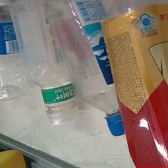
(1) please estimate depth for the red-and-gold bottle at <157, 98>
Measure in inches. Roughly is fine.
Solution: 8 inches
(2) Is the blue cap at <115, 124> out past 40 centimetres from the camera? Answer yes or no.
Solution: No
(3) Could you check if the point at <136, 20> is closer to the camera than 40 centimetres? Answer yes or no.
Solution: Yes
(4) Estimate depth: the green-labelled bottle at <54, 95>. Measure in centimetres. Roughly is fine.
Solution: 33 centimetres
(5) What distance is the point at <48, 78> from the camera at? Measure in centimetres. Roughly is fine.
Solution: 32 centimetres
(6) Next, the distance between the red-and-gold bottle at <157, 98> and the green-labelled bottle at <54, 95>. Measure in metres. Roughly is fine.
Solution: 0.16 metres
